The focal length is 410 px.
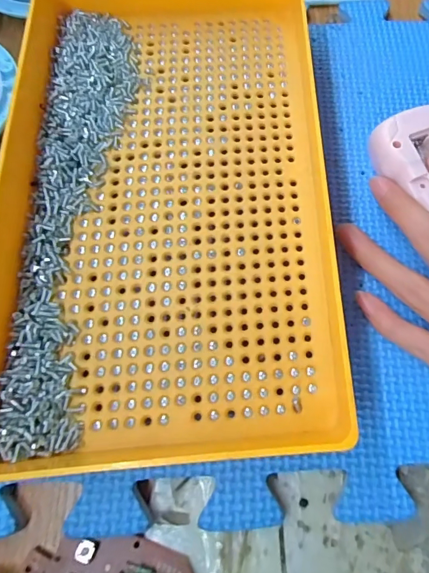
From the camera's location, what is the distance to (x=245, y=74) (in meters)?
0.223

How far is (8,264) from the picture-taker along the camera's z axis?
0.688 feet

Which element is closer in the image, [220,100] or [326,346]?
[326,346]

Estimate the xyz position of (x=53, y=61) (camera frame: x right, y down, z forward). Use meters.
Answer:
(-0.088, -0.127, 0.231)

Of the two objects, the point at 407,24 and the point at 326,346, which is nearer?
the point at 326,346

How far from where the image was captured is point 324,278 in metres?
0.192

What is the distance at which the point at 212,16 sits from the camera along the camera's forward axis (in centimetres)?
23.8

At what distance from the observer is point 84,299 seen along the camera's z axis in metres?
0.211

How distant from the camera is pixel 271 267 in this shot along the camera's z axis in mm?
198

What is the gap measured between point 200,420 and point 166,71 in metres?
0.185

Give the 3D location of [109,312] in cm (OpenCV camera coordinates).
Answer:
(-4.5, 0.8, 20.7)

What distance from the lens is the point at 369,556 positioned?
18.8cm

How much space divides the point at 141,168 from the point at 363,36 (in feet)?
0.532

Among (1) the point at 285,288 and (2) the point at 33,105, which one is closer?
(1) the point at 285,288

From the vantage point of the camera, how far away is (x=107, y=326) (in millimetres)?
206

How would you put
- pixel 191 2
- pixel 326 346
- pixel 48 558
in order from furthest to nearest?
pixel 191 2 > pixel 48 558 > pixel 326 346

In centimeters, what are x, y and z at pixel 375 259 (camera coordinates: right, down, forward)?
(7.8, -1.4, 19.0)

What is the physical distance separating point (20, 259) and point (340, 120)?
17.9cm

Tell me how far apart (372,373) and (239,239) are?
89mm

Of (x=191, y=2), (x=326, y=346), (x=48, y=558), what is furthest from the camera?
(x=191, y=2)

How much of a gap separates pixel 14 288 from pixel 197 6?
7.38 inches

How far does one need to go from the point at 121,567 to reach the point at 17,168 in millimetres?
182

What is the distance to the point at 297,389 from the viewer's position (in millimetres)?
186
